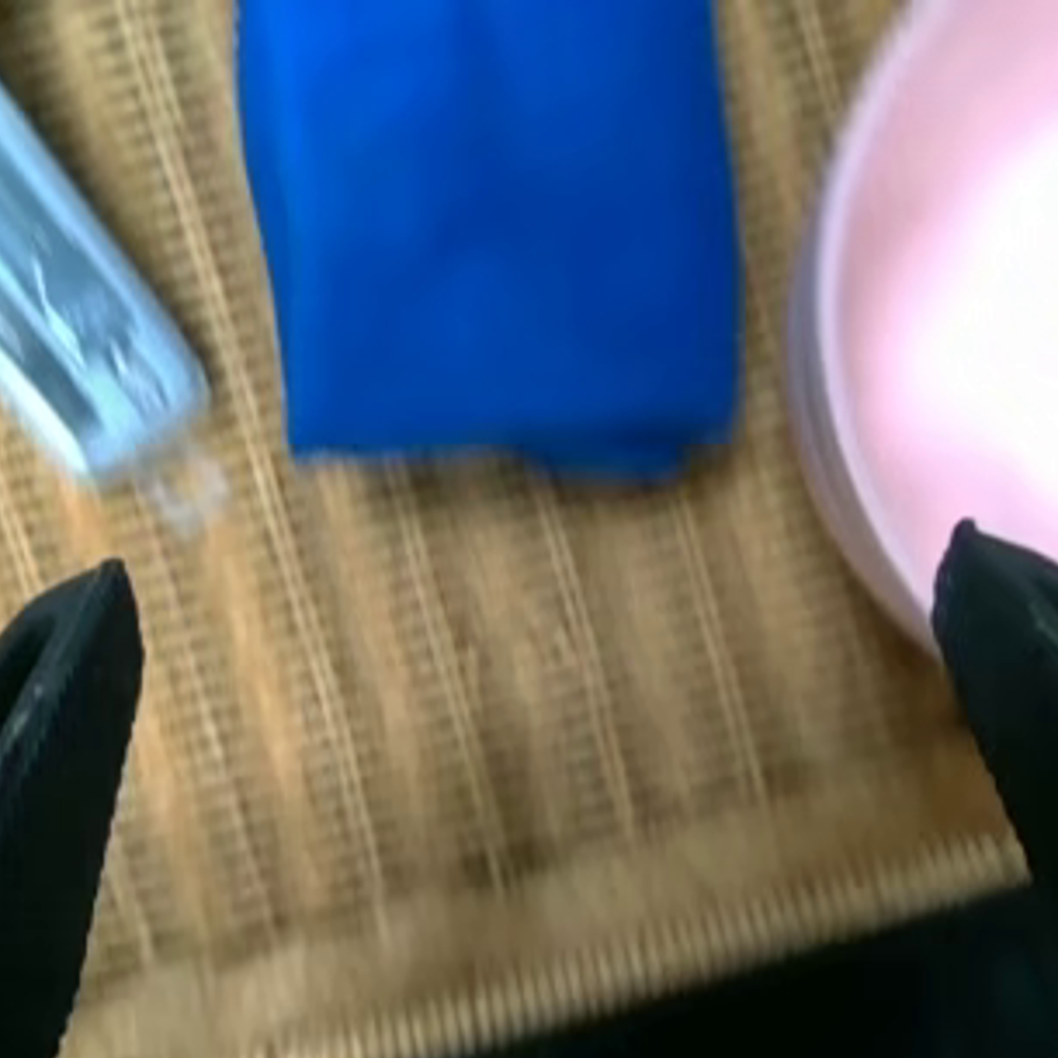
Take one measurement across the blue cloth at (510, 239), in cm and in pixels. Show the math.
True span ≈ 8.9 cm
Edge pixels: (265, 239), (733, 239)
Span in the image = 733 - 265 = 468 px
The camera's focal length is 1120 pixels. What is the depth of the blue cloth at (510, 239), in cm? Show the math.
Distance from the camera = focal length · true span / span in the image = 1120 · 8.9 / 468 = 21.3 cm
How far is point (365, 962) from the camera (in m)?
0.231
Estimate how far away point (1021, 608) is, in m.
0.103
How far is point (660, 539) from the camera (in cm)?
24.9
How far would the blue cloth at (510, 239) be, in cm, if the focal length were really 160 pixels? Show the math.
Distance from the camera = focal length · true span / span in the image = 160 · 8.9 / 468 = 3.0 cm
